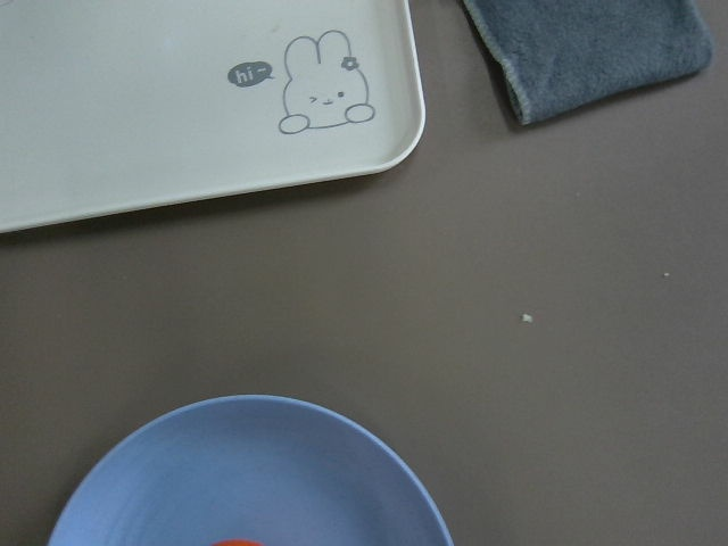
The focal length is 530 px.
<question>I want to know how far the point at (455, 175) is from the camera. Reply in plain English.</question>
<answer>Relative to the camera, the point at (455, 175) sits at a depth of 32 centimeters.</answer>
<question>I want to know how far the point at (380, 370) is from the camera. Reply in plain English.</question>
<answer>Relative to the camera, the point at (380, 370) sits at a depth of 31 centimeters.</answer>
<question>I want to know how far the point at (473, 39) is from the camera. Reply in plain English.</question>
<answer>Relative to the camera, the point at (473, 39) sits at a depth of 33 centimeters.</answer>
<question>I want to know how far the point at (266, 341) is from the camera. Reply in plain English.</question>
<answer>Relative to the camera, the point at (266, 341) sits at a depth of 31 centimeters.</answer>
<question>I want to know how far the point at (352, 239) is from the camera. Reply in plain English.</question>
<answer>Relative to the camera, the point at (352, 239) sits at a depth of 32 centimeters.</answer>
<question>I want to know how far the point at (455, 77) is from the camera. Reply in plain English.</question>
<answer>Relative to the camera, the point at (455, 77) sits at a depth of 33 centimeters.</answer>
